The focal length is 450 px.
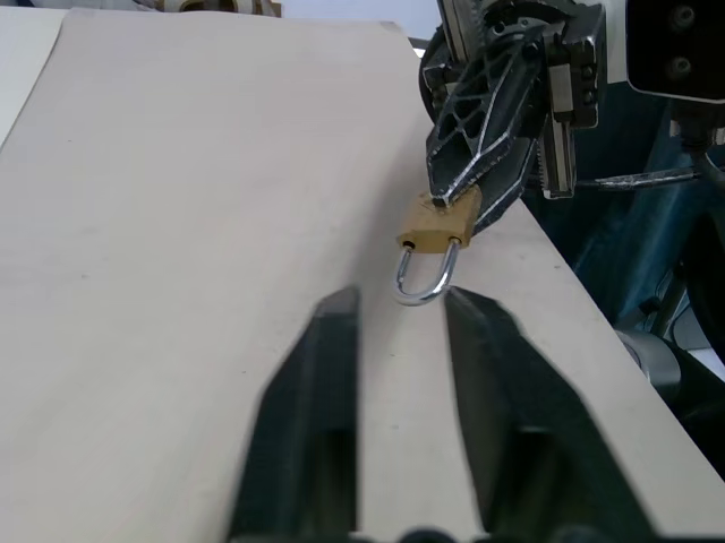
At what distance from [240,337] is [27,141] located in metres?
0.25

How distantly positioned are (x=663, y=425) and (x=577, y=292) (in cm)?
8.8

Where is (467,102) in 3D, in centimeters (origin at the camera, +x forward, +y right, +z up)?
(14.3, 3.4, 5.5)

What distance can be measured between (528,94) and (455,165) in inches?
1.57

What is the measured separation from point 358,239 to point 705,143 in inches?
7.21

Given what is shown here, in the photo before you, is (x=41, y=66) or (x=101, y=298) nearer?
(x=101, y=298)

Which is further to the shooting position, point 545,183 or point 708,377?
point 708,377

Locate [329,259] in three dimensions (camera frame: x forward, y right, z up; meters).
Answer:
(0.276, -0.020, 0.008)

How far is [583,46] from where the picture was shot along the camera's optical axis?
0.476 feet

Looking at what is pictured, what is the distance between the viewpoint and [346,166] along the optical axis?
348 mm

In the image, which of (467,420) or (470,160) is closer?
(467,420)

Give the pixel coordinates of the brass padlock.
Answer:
[436, 226]

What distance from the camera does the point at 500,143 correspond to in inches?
5.23

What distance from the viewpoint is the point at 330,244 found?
0.28m

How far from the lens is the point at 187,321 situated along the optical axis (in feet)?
0.76

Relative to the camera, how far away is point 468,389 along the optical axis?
0.08 meters

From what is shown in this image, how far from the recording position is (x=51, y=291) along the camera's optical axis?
0.24 meters

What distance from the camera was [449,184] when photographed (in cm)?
13.1
